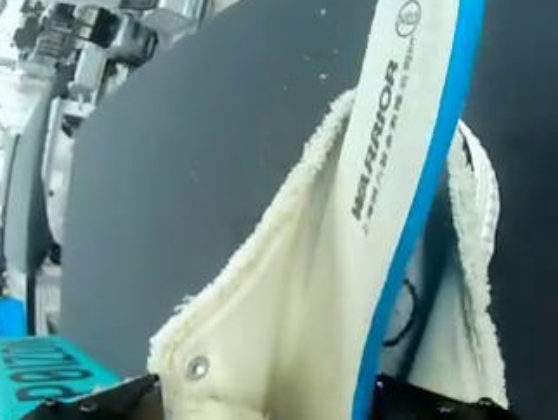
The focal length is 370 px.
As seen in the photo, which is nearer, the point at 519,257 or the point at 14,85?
the point at 519,257

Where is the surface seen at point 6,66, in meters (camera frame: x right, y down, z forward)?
(-2.602, -1.494, 2.630)

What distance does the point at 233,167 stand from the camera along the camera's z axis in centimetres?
25.8

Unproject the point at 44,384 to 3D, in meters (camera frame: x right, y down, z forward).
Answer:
(-0.241, 0.171, 0.286)

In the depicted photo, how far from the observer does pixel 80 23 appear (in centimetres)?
299.6

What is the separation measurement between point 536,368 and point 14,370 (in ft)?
1.53

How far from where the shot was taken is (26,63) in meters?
2.73

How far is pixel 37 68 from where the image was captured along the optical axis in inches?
111.89

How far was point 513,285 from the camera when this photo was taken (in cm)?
12.6

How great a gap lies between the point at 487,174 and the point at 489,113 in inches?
1.26

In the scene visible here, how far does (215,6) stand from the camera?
1.76 m

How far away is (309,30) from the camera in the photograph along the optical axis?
226 mm

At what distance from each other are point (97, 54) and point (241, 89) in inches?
118.87

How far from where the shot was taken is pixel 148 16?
1.64m

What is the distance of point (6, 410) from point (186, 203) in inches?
9.45

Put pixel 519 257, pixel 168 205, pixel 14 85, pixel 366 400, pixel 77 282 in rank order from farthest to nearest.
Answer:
1. pixel 14 85
2. pixel 77 282
3. pixel 168 205
4. pixel 519 257
5. pixel 366 400

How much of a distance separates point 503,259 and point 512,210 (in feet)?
0.07

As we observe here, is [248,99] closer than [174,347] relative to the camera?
No

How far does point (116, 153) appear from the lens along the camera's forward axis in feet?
1.41

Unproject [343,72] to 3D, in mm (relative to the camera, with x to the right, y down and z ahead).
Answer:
(38, -81, 202)

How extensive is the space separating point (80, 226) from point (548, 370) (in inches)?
22.77

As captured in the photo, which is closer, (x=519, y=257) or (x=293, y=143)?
(x=519, y=257)

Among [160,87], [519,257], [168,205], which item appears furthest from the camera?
[160,87]
